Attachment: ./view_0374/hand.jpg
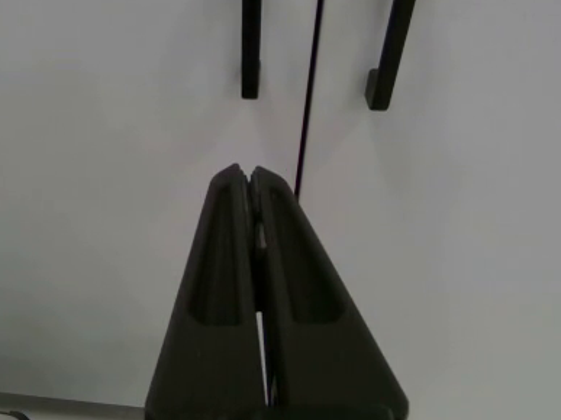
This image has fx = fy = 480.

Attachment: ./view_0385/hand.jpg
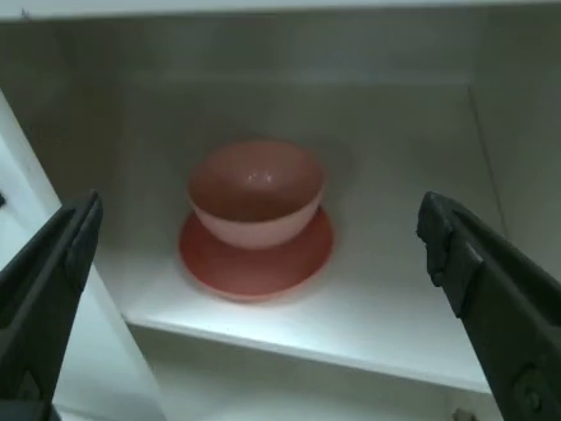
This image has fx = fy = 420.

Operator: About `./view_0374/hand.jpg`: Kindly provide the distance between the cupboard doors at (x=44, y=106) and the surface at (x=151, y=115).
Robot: ~3.0 inches.
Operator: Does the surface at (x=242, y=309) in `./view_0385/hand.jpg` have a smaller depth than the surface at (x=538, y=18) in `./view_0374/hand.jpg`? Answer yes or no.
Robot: No.
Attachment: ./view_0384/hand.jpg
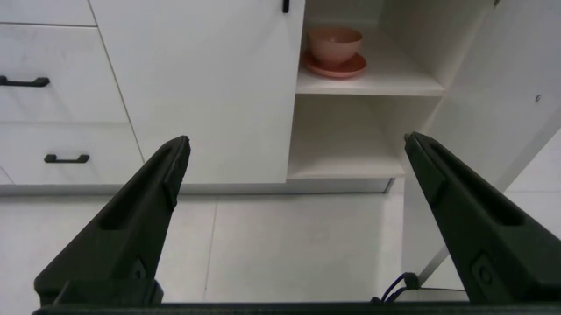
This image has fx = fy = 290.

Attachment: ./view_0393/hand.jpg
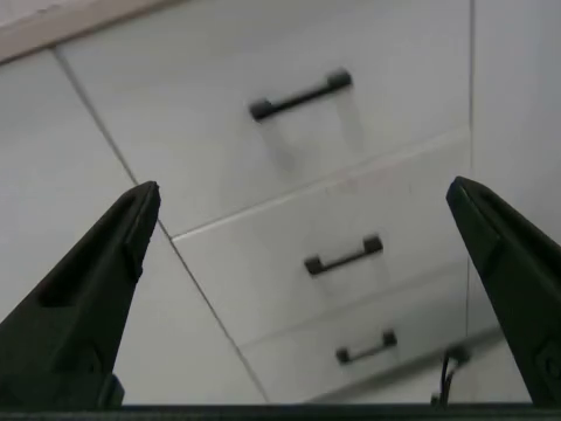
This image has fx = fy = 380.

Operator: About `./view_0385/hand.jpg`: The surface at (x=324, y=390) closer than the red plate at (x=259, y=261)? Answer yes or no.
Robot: No.
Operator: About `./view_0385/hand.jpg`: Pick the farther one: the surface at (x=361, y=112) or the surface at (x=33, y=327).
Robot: The surface at (x=361, y=112).
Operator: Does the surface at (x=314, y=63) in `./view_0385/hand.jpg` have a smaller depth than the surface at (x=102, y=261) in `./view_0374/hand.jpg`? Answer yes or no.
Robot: No.
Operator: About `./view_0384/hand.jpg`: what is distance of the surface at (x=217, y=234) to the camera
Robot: ~32.3 inches.
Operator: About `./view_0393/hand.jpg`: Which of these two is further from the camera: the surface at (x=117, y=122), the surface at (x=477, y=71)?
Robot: The surface at (x=477, y=71).
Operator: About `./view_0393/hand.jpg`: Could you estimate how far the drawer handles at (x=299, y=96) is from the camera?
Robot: ~14.3 inches.
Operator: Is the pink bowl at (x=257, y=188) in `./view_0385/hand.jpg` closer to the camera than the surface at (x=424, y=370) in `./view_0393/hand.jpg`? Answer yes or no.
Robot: Yes.
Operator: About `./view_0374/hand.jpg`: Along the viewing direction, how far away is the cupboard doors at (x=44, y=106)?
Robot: ~12.3 inches.
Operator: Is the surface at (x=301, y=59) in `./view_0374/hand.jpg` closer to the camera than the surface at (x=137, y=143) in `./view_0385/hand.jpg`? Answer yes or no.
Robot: Yes.
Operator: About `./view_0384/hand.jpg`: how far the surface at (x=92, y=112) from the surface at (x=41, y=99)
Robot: ~4.1 inches.
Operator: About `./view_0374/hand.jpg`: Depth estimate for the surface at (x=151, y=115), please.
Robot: ~12.7 inches.
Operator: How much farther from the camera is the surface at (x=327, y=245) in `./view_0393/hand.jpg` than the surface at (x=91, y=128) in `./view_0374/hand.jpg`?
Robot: 6.0 inches.
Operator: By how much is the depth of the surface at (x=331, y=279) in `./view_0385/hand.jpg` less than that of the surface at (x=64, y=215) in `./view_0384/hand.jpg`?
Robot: 16.7 inches.
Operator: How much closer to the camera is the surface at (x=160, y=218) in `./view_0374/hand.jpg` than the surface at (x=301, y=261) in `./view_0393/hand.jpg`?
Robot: 3.6 inches.
